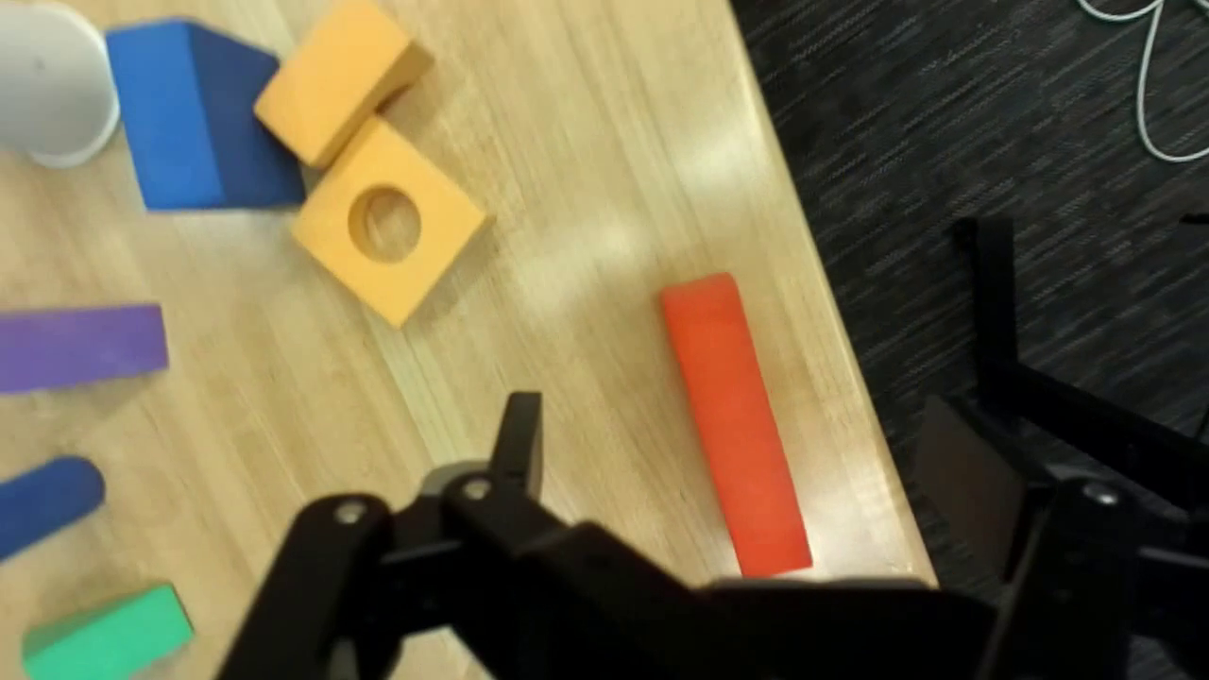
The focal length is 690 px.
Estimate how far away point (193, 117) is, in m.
0.290
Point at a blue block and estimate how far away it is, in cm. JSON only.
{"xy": [191, 76], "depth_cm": 28.6}
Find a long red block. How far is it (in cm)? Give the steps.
Pixel: (703, 305)
Endpoints: (699, 438), (773, 417)
Apparent size = √((773 − 699)² + (438 − 417)²) = 77 px
True size ≈ 3.7 cm
Depth = focal length × true size ÷ apparent size = 690 × 3.7 ÷ 77 = 33.2 cm
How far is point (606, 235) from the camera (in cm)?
36.6
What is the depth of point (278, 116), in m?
0.327
